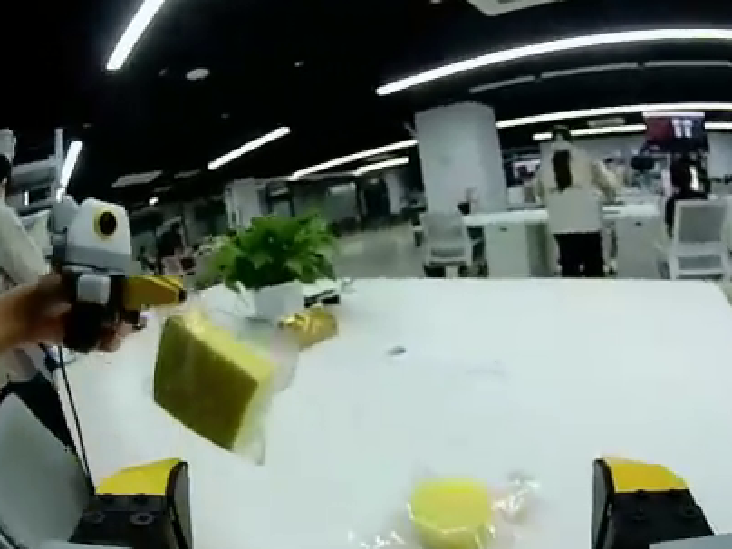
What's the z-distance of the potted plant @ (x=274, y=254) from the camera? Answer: 99.5 cm.
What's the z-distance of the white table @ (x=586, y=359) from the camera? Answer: 54.6 cm.
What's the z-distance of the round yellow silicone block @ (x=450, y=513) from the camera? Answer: 27.2 cm.
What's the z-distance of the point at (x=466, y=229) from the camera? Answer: 350.6 cm.
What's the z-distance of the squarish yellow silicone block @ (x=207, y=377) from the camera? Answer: 23.0 cm.
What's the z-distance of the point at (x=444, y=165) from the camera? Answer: 553.6 cm.
